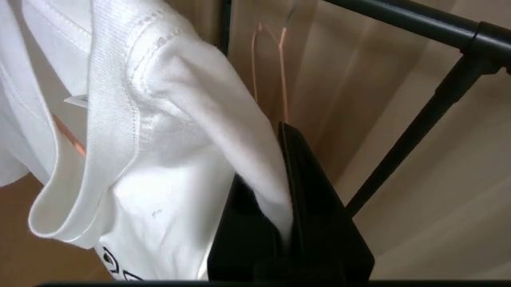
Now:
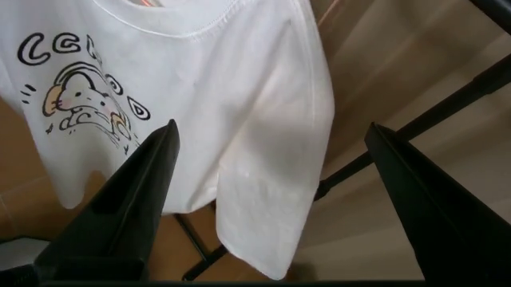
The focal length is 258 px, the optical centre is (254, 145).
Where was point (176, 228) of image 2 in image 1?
out of view
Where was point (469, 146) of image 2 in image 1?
[453, 135]
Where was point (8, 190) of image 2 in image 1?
out of view
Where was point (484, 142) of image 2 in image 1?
[465, 128]
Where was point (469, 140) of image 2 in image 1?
[451, 130]
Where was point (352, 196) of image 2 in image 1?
[366, 216]
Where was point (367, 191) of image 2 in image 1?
[379, 206]
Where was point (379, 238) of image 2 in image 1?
[412, 248]
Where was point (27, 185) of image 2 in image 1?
out of view
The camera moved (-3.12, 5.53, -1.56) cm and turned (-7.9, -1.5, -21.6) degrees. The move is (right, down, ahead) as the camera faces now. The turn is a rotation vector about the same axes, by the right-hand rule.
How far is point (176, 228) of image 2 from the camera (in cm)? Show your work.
Match in image 1: out of view, so can't triangulate
Depth by eye ≈ 111.8 cm
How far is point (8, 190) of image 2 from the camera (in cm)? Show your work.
Match in image 1: out of view, so can't triangulate
Depth by eye ≈ 98.5 cm
